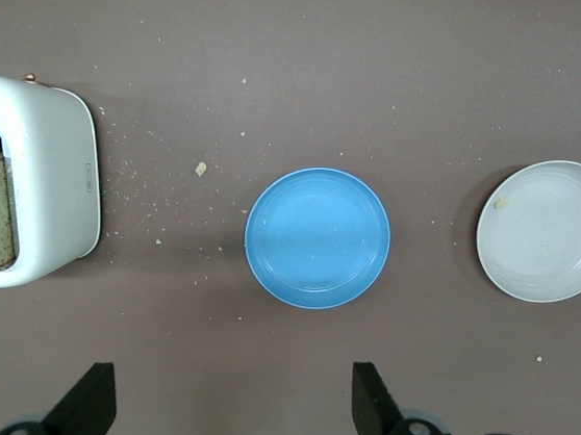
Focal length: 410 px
Looking at a transparency of this image from its reverse side, is the toaster to the left or right? Return JSON.
Answer:
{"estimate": "right"}
If the toaster were knocked straight sideways toward the farther of the photo's left and right edges, which edge would it head for, right or left? Return JSON.
Answer:
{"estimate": "right"}
